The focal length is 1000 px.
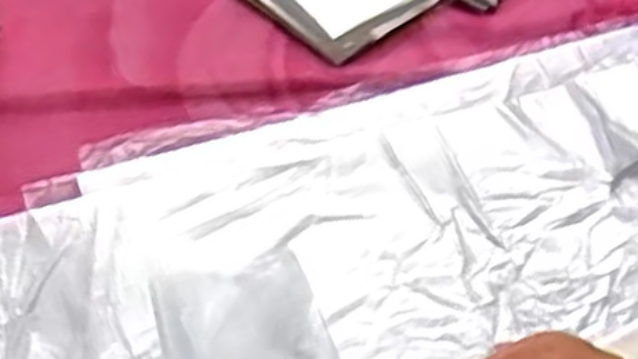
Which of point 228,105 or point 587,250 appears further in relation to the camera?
point 228,105

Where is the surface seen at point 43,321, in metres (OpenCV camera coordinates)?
(-0.097, 0.050, 0.356)

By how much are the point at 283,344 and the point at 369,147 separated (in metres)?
0.10

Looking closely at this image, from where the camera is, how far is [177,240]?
1.223ft

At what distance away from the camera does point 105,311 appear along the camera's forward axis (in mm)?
356

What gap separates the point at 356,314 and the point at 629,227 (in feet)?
0.37

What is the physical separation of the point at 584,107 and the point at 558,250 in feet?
0.23

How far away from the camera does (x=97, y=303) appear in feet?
1.17

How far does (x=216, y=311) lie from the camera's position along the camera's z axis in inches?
13.76

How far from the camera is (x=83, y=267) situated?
36.7 cm

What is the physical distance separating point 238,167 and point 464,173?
0.298 feet

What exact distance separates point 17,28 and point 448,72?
0.621 feet

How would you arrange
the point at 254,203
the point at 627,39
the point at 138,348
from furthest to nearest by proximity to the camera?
the point at 627,39 > the point at 254,203 > the point at 138,348

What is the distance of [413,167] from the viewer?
40.3cm

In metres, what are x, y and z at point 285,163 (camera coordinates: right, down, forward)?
(-0.014, -0.006, 0.406)

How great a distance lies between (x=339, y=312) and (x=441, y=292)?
4.0cm

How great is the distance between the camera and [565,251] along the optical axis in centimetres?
38.1

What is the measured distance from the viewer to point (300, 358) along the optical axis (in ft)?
1.14

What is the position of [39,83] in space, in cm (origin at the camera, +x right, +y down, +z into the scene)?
(-11.7, -4.0, 42.5)

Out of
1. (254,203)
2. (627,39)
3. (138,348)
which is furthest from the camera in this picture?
(627,39)

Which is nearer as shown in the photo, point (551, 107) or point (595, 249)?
point (595, 249)

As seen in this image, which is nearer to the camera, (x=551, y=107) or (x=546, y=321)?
(x=546, y=321)

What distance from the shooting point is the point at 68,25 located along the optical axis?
446 mm
